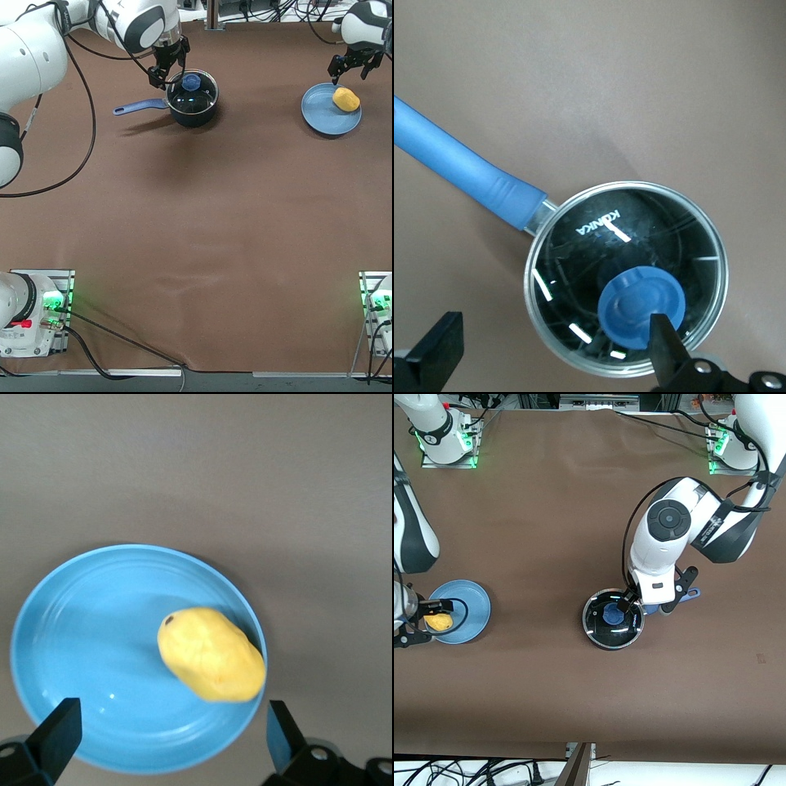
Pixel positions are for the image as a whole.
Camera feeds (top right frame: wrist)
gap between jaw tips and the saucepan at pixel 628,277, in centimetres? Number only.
7.0
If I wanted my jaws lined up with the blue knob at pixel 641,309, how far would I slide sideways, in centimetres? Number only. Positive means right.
5.5
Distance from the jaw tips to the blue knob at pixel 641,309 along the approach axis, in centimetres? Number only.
5.5
